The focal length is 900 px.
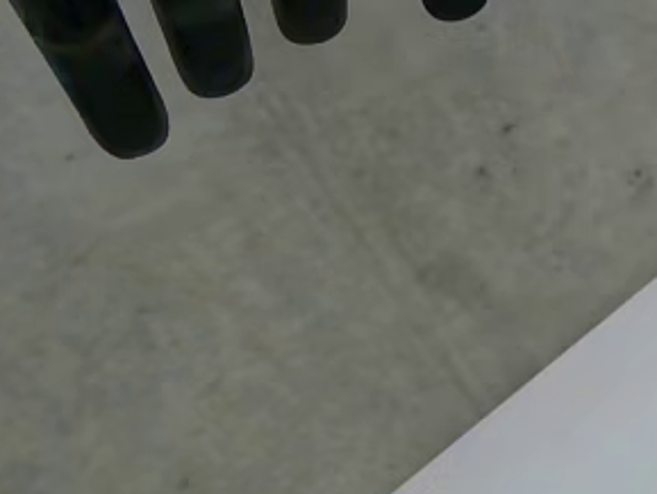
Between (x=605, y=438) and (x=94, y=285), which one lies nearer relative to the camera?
(x=605, y=438)

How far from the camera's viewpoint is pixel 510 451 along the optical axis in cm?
56.6

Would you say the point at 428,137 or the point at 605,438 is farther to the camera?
the point at 428,137

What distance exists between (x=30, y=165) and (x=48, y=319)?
0.100 metres

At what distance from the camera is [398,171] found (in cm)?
66.9

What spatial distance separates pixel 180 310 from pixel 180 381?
4.8 cm

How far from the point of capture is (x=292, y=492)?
0.638m

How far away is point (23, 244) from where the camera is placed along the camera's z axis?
617 mm

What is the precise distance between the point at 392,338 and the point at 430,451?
9.1 centimetres

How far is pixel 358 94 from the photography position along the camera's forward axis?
2.185ft

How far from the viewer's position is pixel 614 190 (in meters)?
0.702

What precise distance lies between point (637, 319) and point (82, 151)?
0.400 meters

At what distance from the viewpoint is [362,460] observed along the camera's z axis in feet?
2.131

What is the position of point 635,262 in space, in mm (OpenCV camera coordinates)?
(249, 12, 702)

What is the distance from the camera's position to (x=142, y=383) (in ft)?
2.049

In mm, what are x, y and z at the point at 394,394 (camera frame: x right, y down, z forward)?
(49, 110, 657)

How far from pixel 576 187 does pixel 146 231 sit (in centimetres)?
32.3

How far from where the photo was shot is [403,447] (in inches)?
25.83

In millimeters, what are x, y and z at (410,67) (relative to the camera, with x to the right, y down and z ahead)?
(62, -131, 675)

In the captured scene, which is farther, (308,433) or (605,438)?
(308,433)

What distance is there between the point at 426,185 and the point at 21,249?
27.7 cm
